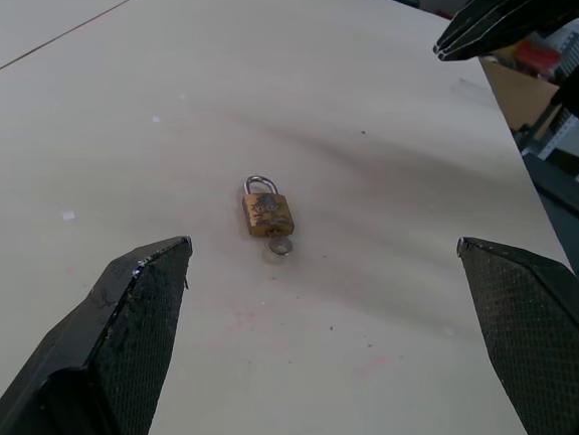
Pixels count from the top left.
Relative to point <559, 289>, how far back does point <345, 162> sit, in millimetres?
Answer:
196 mm more distance.
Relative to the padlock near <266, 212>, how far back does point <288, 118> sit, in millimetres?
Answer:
87 mm more distance.
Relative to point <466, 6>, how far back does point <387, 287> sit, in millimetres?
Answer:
41 mm more distance.
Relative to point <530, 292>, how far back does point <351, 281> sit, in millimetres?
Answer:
119 mm more distance.
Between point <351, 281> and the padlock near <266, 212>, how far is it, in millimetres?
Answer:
Straight line: 53 mm.
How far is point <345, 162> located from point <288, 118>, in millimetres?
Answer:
Straight line: 55 mm.
